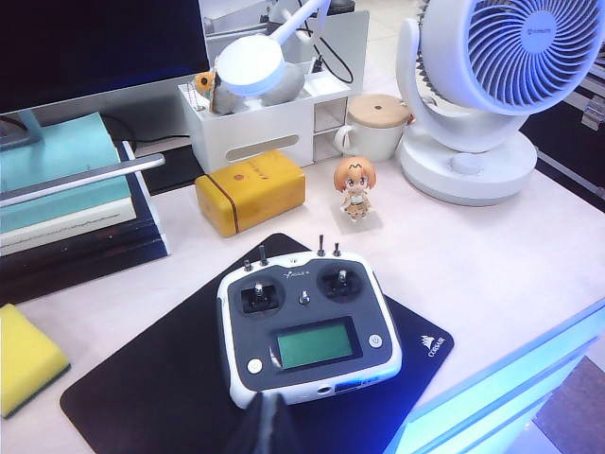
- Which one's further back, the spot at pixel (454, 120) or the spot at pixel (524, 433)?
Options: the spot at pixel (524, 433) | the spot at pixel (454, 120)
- the spot at pixel (524, 433)
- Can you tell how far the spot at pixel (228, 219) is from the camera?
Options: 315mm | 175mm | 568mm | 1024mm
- 568mm
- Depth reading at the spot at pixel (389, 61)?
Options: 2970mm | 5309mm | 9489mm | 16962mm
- 2970mm
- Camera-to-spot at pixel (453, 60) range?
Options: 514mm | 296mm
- 514mm
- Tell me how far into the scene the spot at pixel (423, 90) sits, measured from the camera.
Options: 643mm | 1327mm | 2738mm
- 643mm
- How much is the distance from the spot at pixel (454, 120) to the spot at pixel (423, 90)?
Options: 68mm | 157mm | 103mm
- 68mm
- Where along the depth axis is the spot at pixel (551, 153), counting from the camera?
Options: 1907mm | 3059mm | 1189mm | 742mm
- 1907mm
